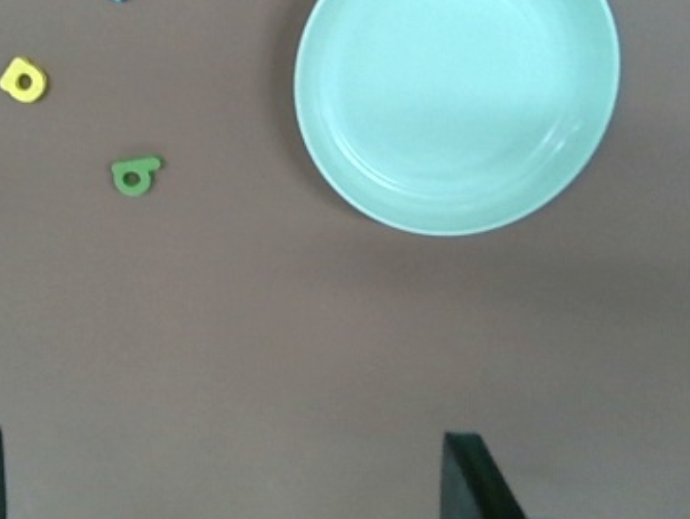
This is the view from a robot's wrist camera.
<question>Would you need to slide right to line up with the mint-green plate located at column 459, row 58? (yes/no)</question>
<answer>Yes</answer>
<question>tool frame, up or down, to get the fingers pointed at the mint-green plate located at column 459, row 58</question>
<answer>Up</answer>
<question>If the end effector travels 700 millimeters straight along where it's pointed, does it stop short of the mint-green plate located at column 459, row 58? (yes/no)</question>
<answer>No</answer>
